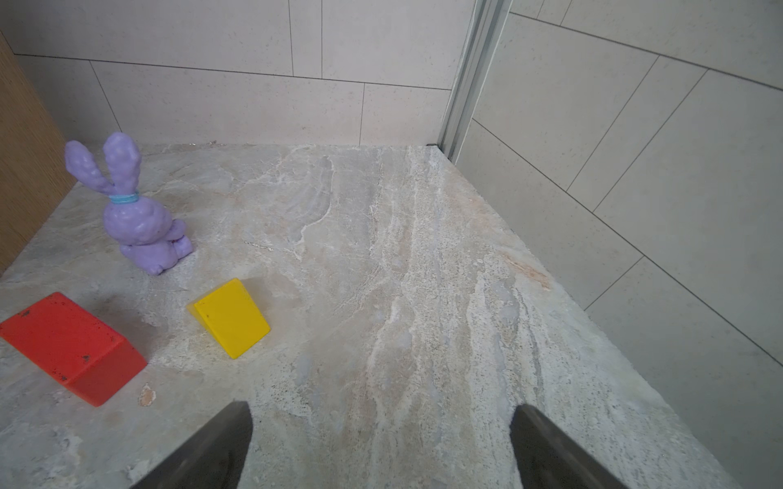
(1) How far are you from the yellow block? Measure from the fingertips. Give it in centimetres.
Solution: 13.2 cm.
